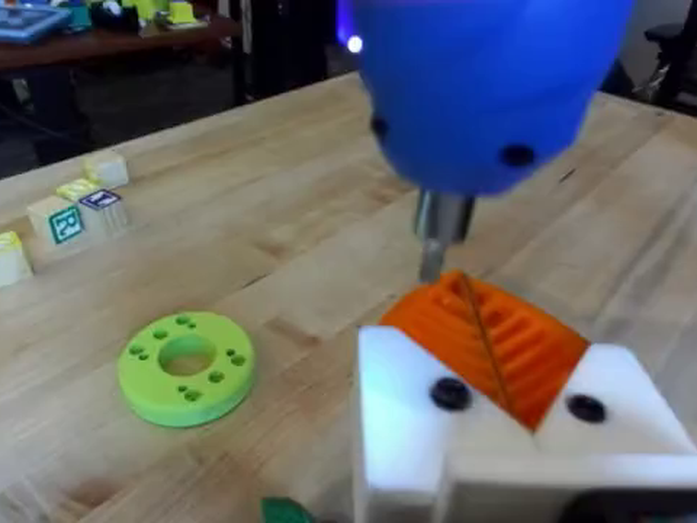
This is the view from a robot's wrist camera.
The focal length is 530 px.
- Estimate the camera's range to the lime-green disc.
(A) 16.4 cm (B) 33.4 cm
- B
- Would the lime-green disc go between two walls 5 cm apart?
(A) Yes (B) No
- B
